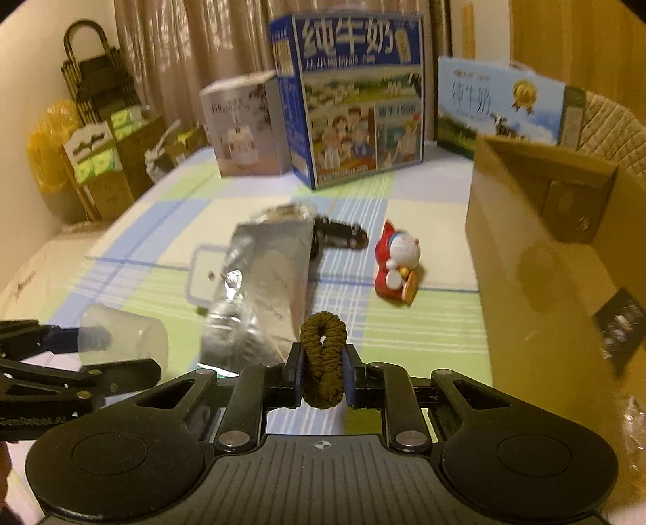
**Report the depth value at the spot at (x=94, y=344). Answer in a sentence.**
It's roughly 155mm from the lens.

**Between the spot at (x=257, y=303) and the spot at (x=131, y=328), what's the distance? Tell me briefly.**
Best guess: 113mm.

**camera to the spot at (x=131, y=328) distance pls
Tell me briefly.**
Somewhere near 153mm.

**Checking: how far is the spot at (x=497, y=217) from my camera right now? Tell me briefly.**
Estimated at 216mm.

**Of the two, the spot at (x=128, y=58) and the spot at (x=257, y=303), which is closest to the camera? Answer in a sentence.**
The spot at (x=257, y=303) is closer to the camera.

**please estimate depth for the spot at (x=178, y=291)
Answer in a sentence.**
It's about 331mm away.

**What is the depth value of the spot at (x=164, y=127)? Tell me briefly.**
Estimated at 1192mm.

